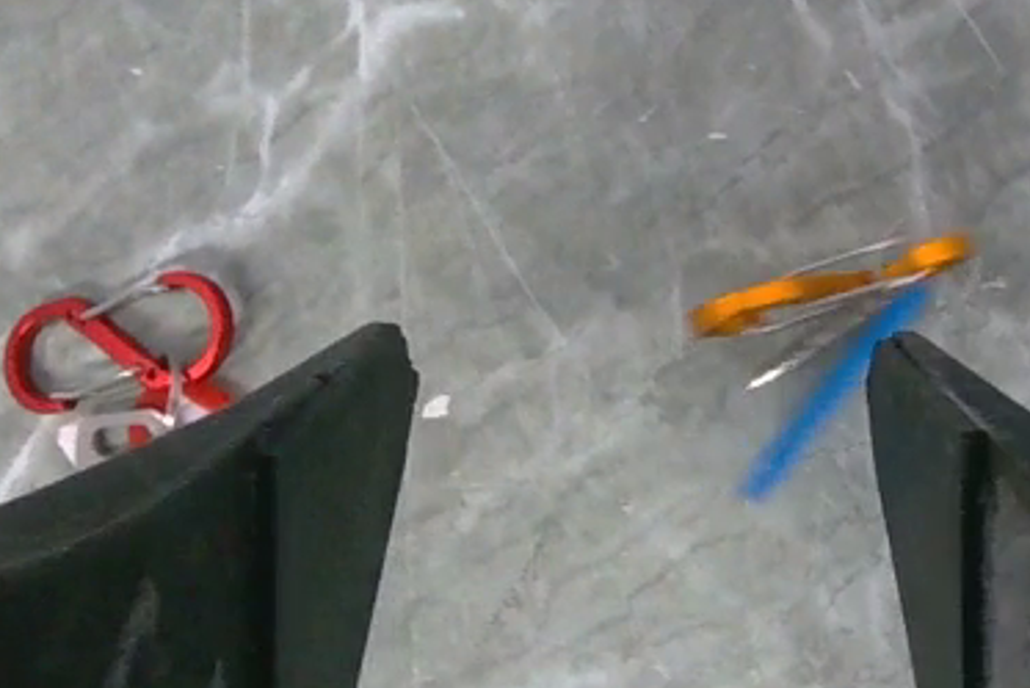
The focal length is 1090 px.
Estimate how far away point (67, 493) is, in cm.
8.8
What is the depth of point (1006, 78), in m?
0.202
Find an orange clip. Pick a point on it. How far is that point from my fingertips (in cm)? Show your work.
Where the fingertips would meet: at (657, 342), depth ≈ 14.9 cm
Orange clip: at (744, 310), depth ≈ 20.3 cm
Ahead = object depth - fingertip depth = 20.3 - 14.9 = 5.4 cm
Right of the fingertips ≈ 1.5 cm
Down from the fingertips ≈ 0.0 cm
Total distance = √(ahead² + right² + down²) = √(5.4² + 1.5² + 0.0²) = 5.6 cm
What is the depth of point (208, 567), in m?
0.085
